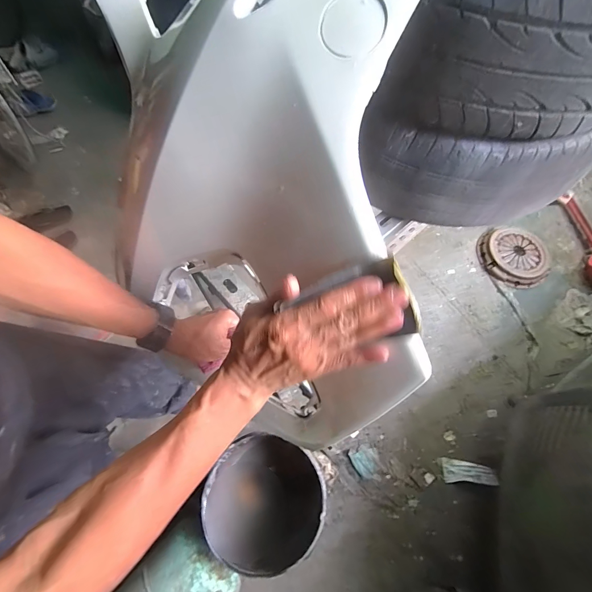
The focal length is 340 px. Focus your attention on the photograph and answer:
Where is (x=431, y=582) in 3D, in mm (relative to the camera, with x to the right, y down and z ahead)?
(394, 829, 975)

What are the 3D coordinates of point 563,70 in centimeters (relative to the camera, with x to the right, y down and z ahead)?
(25.7, -21.7, 31.6)

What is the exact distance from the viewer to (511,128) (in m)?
0.387

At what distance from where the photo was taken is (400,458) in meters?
1.133

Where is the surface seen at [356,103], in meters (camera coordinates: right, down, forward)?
(0.049, -0.155, 0.269)

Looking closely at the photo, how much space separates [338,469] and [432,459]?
321 millimetres

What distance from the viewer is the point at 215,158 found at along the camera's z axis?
1.073 ft

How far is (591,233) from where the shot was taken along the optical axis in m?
1.517

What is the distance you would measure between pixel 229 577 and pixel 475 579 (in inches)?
27.05

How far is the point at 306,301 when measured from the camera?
283mm

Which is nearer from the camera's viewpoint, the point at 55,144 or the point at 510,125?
the point at 510,125

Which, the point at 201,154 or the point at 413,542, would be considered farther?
the point at 413,542

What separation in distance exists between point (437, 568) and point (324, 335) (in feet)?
3.700

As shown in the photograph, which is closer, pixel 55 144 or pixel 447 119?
pixel 447 119

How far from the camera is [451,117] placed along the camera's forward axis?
395mm

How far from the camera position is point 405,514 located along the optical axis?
1068 millimetres

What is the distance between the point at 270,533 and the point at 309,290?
93.7cm

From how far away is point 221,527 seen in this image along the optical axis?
0.817 m

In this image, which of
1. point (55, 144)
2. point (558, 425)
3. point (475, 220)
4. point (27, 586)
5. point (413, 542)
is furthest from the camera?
point (55, 144)

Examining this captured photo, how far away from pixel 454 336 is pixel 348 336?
3.812ft

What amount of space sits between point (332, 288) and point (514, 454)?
1022mm

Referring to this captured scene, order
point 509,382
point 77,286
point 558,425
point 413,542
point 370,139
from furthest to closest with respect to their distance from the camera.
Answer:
1. point 509,382
2. point 413,542
3. point 558,425
4. point 370,139
5. point 77,286

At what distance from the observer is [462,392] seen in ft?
3.979
